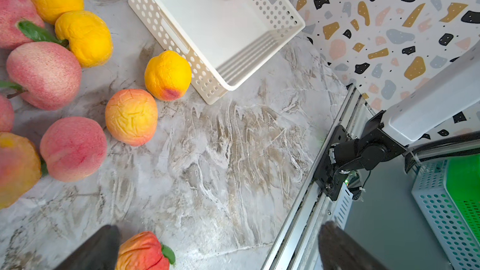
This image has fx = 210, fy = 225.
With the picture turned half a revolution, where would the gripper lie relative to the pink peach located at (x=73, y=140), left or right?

Left

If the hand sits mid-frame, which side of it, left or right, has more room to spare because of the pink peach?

Right

